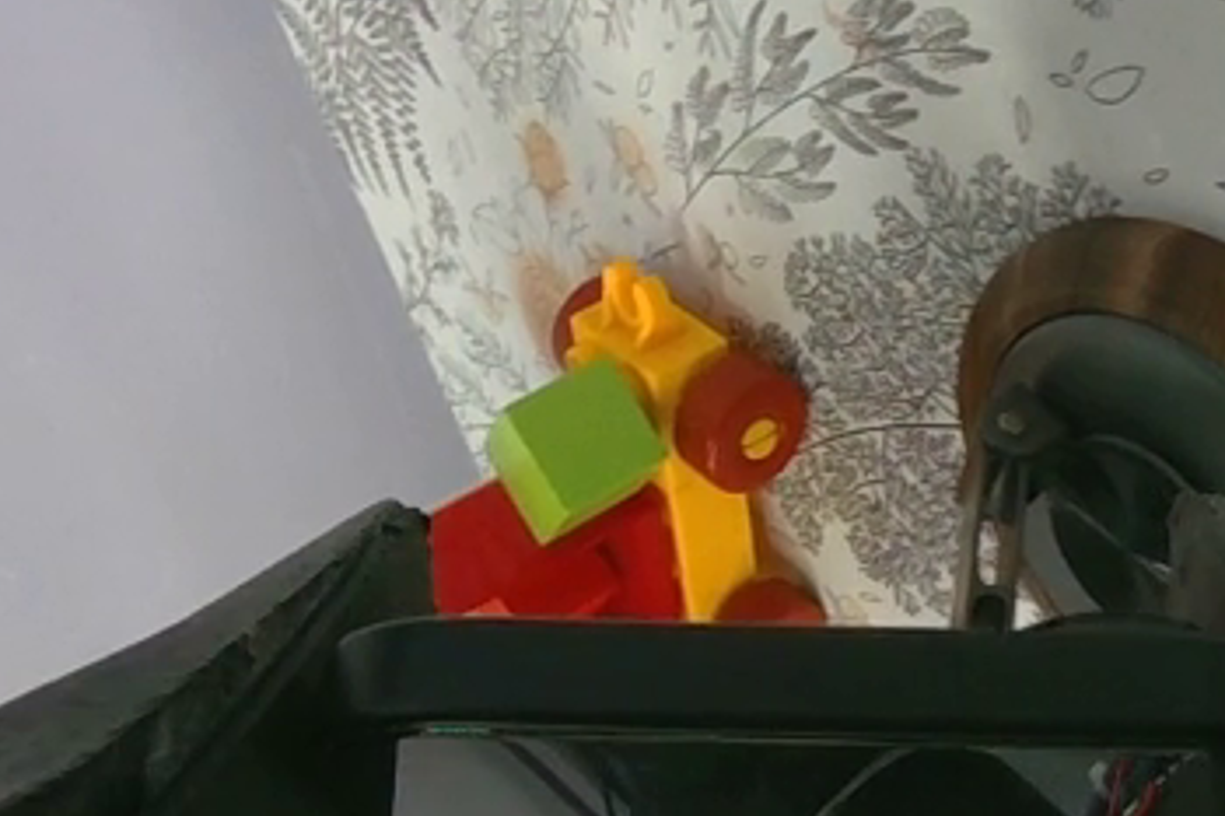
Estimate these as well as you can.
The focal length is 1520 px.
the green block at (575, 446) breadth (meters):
0.032
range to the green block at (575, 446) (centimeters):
30.1
